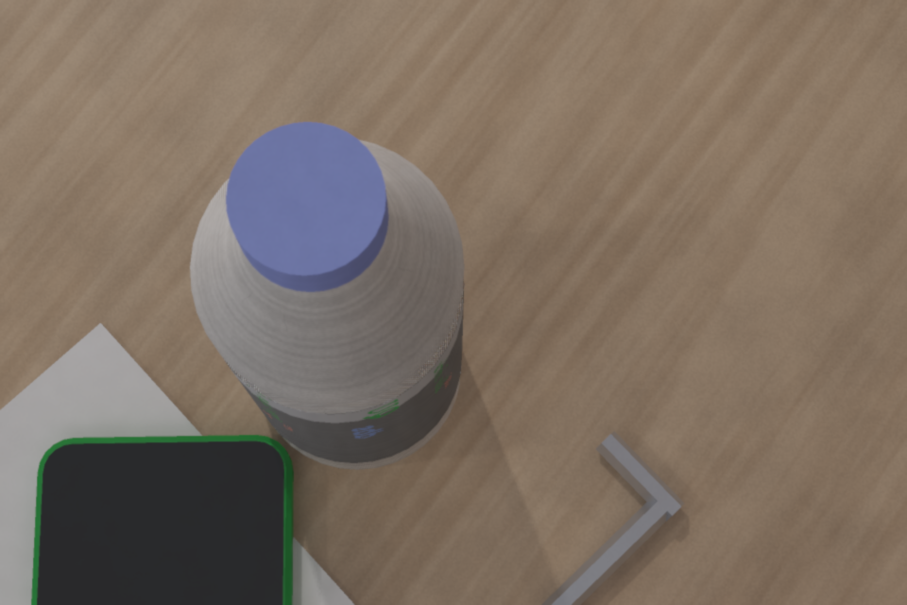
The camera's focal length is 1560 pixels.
Relative to the camera, pixel column 240, row 300 sits at a depth of 31.9 cm.
Relative to the camera, pixel column 56, row 497 sits at a depth of 43.4 cm.
Relative to the camera, the bottle at column 334, row 293 sits at a depth of 30.7 cm.
Relative to the camera, pixel column 906, row 519 sits at a depth of 44.3 cm.
Relative to the camera, pixel column 600, row 399 sits at a depth of 45.1 cm.
Relative to the camera, pixel column 821, row 345 sits at a depth of 45.4 cm.
The range from the camera to pixel column 590, row 267 is 46.0 cm.
